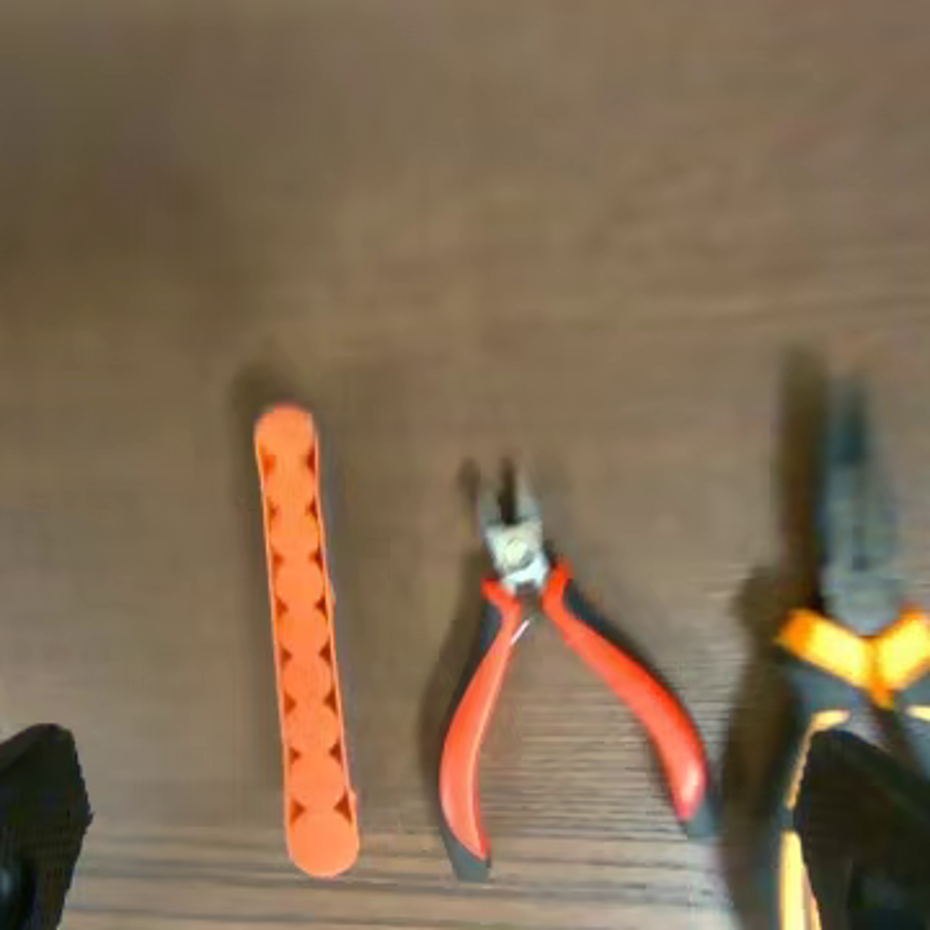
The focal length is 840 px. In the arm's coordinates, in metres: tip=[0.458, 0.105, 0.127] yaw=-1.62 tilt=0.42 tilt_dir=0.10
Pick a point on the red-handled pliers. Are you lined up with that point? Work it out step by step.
Red-handled pliers: pixel (533, 585)
Spot straight below the gripper: (467, 583)
Error right in the image ≈ 0.018 m
Error up in the image ≈ 0.000 m
Image right, in the arm's axes = (cos(yaw), sin(yaw)) = (cos(-1.62), sin(-1.62)) = (-0.049, -0.999)
Image up, in the arm's axes = (-sin(yaw), cos(yaw)) = (0.999, -0.049)
Move = error right · image right + error up · image up = 0.018 · (-0.049, -0.999) + 0.000 · (0.999, -0.049) = (-0.001, -0.018) m
Goal = tip + move = (0.458, 0.105) + (-0.001, -0.018) = (0.457, 0.087) m
Distance to move = √((-0.001)² + (-0.018)²) = 0.018 m
Lined up (within 0.02 m)? 0.018 < 0.02, so yes
